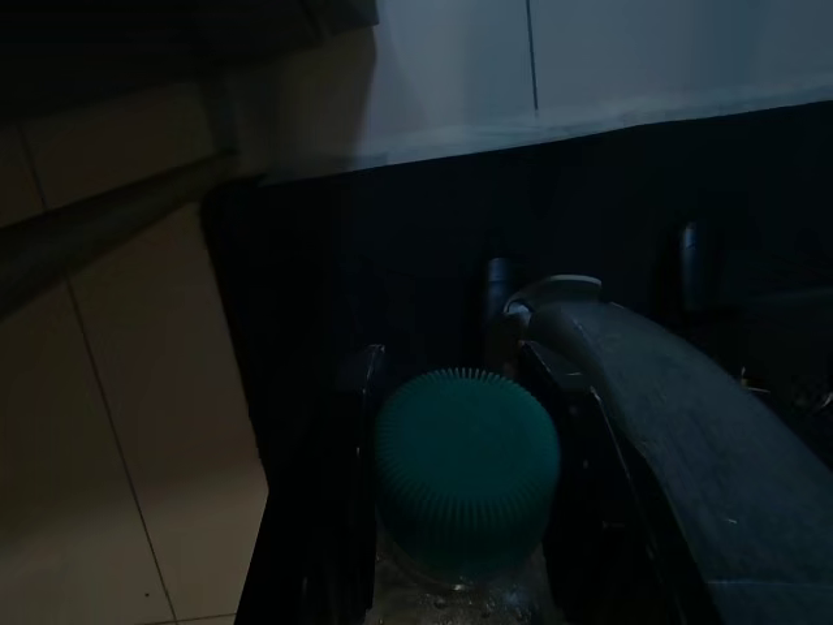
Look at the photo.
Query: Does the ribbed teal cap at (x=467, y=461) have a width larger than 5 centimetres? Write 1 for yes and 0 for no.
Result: 0
